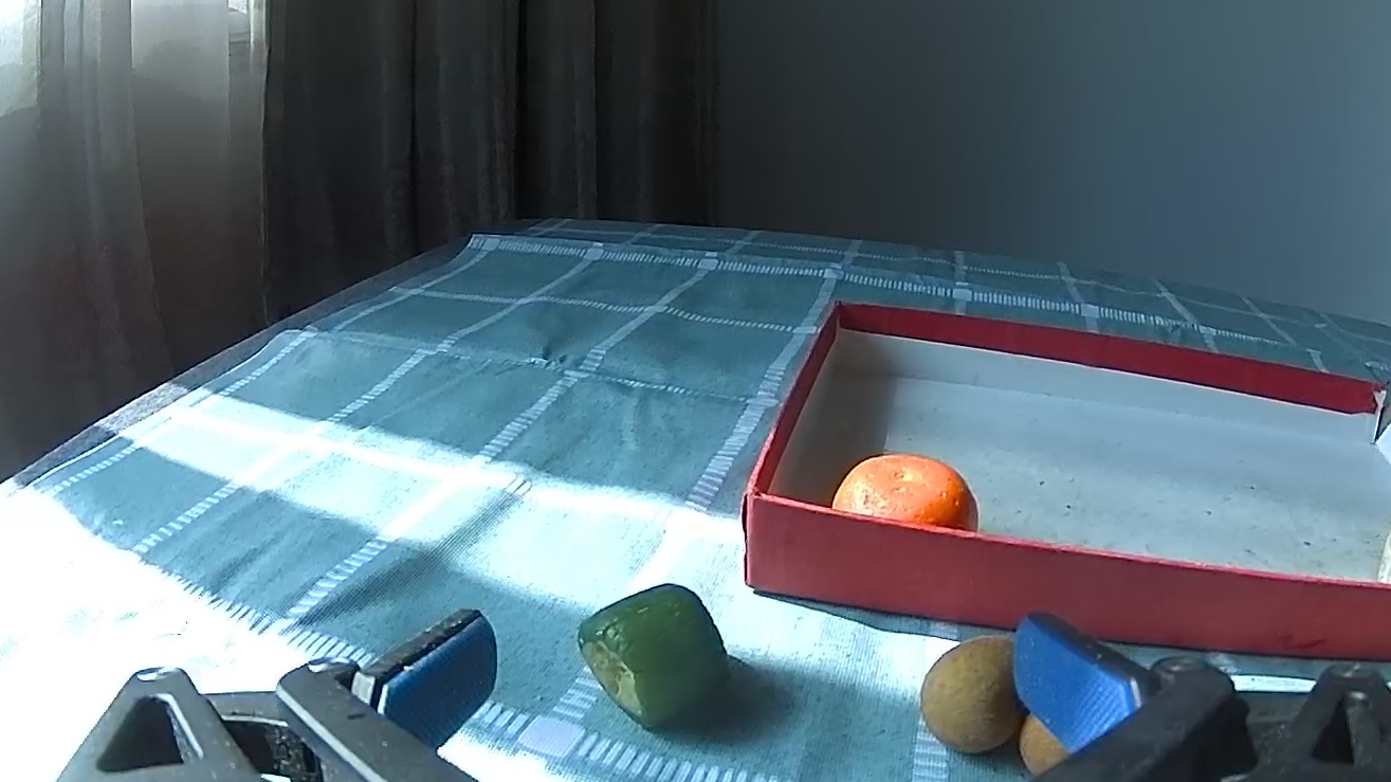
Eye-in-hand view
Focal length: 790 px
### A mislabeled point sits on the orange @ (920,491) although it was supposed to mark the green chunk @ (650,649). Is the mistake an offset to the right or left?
Right.

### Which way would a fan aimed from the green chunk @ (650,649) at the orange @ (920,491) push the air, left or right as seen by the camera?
Right.

